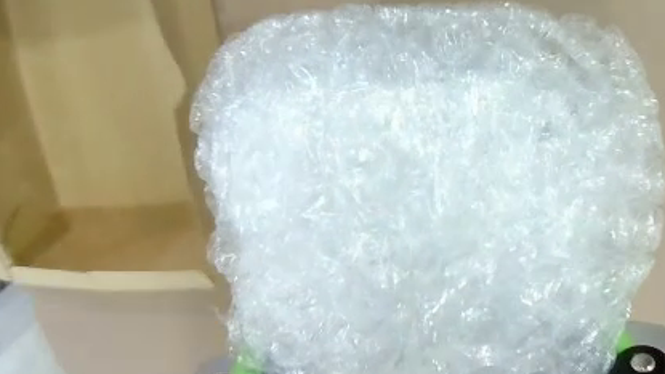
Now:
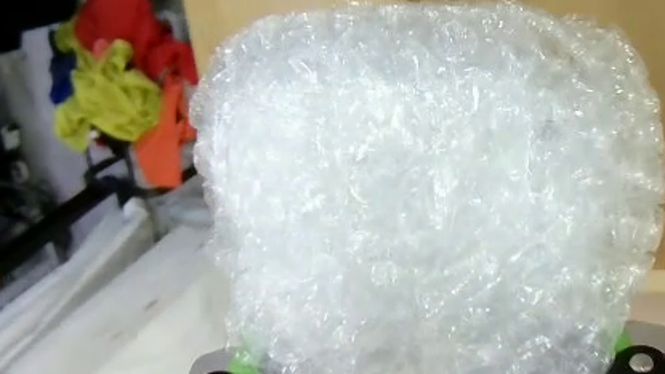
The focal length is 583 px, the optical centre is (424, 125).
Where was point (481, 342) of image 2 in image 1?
moved
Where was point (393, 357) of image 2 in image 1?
moved
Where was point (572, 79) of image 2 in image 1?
moved
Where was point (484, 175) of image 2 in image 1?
moved
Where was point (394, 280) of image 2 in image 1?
moved
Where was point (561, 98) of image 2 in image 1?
moved
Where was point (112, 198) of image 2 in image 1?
out of view
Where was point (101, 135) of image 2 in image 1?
out of view
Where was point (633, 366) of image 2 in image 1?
on the gripper
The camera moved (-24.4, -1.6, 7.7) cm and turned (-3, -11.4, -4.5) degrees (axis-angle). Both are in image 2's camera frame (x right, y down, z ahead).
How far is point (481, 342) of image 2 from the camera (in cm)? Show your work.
Same point in image 1: it moved, so can't triangulate
Depth by eye: about 10.2 cm
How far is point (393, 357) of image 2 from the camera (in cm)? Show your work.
Same point in image 1: it moved, so can't triangulate
Depth by eye: about 10.4 cm
